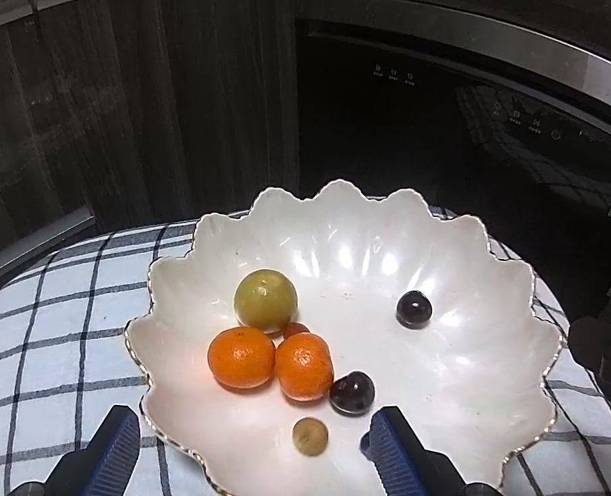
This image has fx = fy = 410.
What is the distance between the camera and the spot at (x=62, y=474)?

Somewhere near 6.9 cm.

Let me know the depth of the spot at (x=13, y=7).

Around 35.1 cm.

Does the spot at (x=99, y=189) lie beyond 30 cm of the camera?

yes

